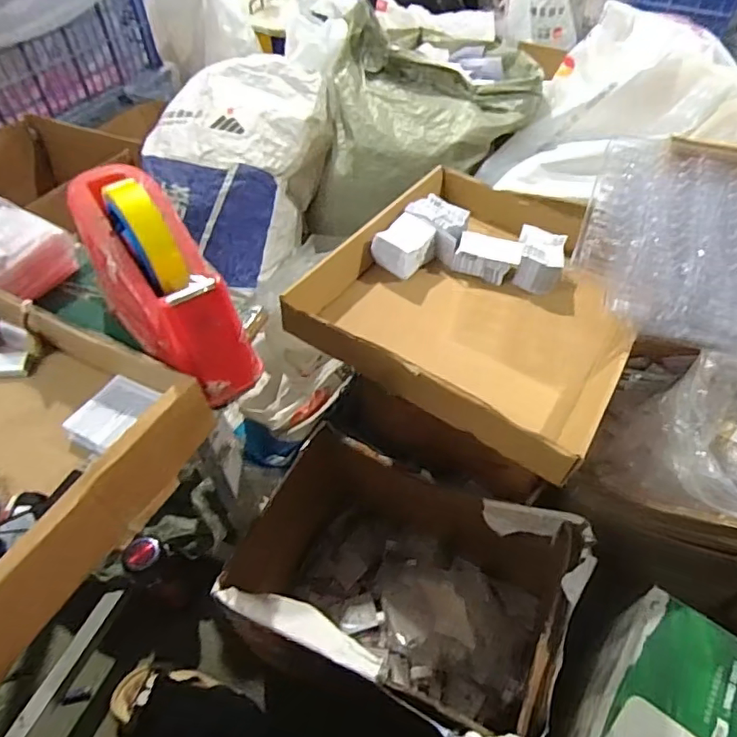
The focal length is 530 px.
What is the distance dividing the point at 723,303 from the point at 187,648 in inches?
42.55

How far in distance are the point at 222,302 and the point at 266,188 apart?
2.860ft

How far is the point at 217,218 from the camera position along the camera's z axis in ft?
3.712

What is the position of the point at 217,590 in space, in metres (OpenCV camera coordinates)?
(-0.187, 0.278, 0.707)

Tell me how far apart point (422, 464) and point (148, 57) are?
1.460 metres

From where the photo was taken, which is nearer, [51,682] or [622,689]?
[622,689]

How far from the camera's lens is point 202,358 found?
380mm

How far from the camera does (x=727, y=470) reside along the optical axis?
0.591 m

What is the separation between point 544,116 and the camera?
1.114 metres

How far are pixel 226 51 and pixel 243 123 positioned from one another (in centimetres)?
52.2

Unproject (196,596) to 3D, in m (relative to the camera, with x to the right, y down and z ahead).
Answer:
(-0.317, 0.424, 1.055)

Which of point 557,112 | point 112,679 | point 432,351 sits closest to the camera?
point 432,351

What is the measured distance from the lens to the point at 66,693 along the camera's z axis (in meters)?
0.948

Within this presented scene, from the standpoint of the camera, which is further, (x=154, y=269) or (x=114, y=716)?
(x=114, y=716)

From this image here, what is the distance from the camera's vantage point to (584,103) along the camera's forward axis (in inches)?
42.37

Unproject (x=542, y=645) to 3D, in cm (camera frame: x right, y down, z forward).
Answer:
(21.7, 33.6, 66.2)

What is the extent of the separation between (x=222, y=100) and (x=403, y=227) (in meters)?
0.674

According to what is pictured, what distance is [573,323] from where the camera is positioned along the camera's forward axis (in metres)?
0.672

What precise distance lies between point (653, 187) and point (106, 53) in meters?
1.438

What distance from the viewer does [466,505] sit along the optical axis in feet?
3.171

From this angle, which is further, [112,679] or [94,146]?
[94,146]

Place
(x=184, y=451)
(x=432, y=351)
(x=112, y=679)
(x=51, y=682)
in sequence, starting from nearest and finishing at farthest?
(x=184, y=451) → (x=432, y=351) → (x=51, y=682) → (x=112, y=679)

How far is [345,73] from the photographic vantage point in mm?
1166
